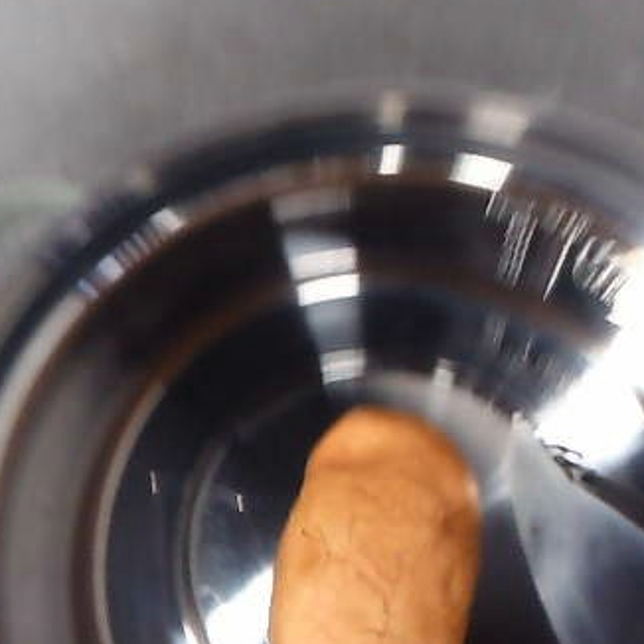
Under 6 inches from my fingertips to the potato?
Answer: yep
